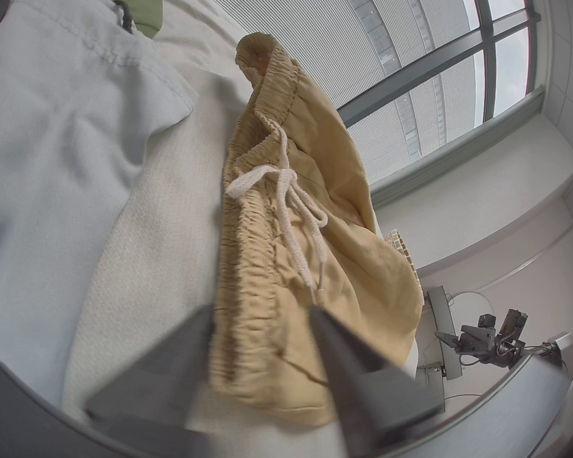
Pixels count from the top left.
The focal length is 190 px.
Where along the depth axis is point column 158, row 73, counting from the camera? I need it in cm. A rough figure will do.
Approximately 7 cm.
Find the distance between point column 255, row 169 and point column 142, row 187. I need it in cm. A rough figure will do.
7 cm or so.
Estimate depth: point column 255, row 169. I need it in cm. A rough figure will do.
It's roughly 13 cm from the lens.
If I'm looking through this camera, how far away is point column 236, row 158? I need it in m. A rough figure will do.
Close to 0.13 m.
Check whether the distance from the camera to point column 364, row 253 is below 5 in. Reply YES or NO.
NO.
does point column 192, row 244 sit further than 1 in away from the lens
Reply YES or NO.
YES.
